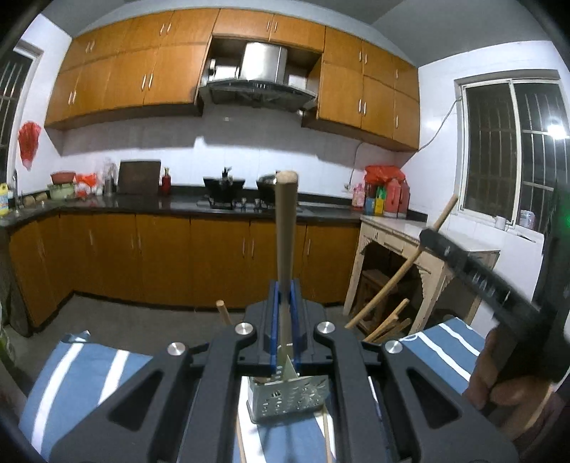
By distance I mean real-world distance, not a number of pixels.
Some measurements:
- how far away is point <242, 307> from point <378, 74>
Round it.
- 231 cm
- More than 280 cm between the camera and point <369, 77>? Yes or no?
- No
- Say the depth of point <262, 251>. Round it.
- 144 cm
